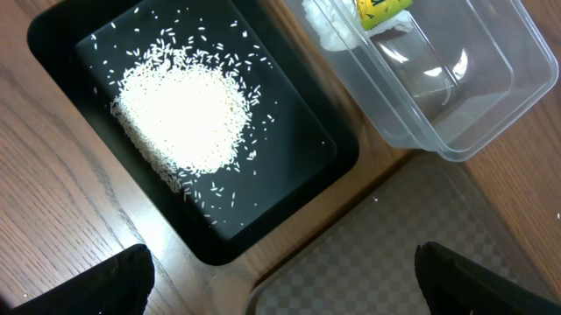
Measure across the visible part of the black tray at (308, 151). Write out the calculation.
True size ≈ 20.4 cm
Edges: (115, 155), (275, 27)
Apparent size = √((275 - 115)² + (155 - 27)²) = 205 px
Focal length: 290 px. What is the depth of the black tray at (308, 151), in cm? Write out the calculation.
Depth = focal length · true size / apparent size = 290 · 20.4 / 205 = 28.9 cm
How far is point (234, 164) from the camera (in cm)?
29.7
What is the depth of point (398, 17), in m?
0.29
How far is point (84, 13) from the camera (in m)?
0.27
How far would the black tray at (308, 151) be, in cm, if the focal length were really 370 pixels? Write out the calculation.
Depth = focal length · true size / apparent size = 370 · 20.4 / 205 = 36.8 cm
